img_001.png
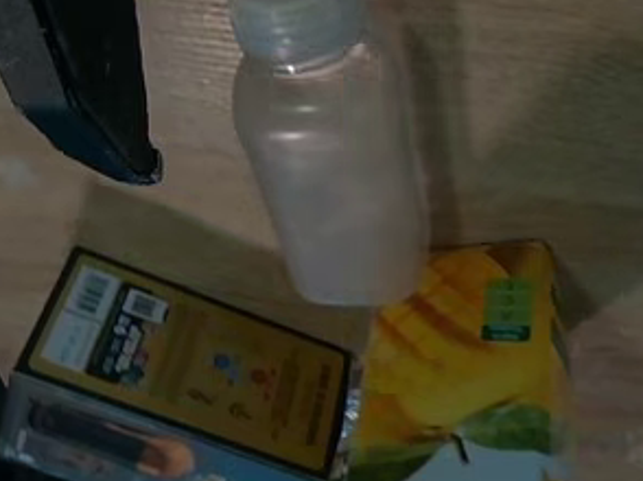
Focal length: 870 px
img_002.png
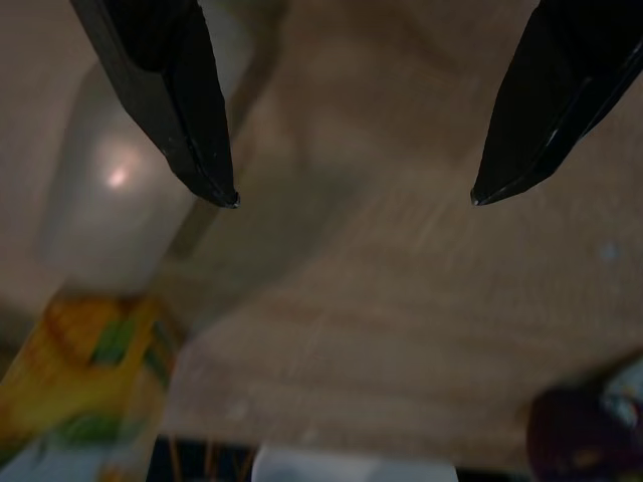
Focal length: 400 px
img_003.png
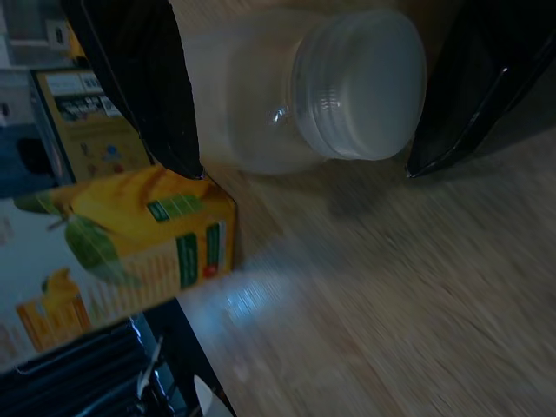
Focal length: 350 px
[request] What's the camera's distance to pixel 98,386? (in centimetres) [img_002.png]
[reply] Looking through the camera, pixel 98,386 is about 21.6 centimeters away.
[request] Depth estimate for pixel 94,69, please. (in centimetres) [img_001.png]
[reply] The distance from the camera to pixel 94,69 comes out to 8.8 centimeters.
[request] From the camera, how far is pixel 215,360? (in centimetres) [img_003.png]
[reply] The depth of pixel 215,360 is 37.3 centimeters.
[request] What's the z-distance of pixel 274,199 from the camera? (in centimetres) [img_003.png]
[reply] Pixel 274,199 sits 18.6 centimeters from the camera.
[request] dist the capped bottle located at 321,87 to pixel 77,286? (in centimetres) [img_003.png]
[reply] Going straight from the capped bottle located at 321,87 to pixel 77,286 covers 16.2 centimeters.
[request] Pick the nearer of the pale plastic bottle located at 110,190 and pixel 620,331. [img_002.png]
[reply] In the depth comparison of the pale plastic bottle located at 110,190 and pixel 620,331, the closer one is the pale plastic bottle located at 110,190.
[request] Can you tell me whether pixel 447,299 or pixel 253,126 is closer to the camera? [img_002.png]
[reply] Checking pixel 447,299 against pixel 253,126, the one with less depth is pixel 253,126.
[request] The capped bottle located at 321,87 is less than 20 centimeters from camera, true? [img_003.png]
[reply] Yes
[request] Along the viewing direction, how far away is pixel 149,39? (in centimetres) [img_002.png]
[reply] From the lens, pixel 149,39 is about 6.5 centimeters away.
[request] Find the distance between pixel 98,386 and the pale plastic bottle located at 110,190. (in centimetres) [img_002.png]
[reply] The pale plastic bottle located at 110,190 lies at a distance from pixel 98,386 of about 12.4 centimeters.
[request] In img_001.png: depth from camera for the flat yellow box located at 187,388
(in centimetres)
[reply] Looking through the camera, the flat yellow box located at 187,388 is about 39.2 centimeters away.
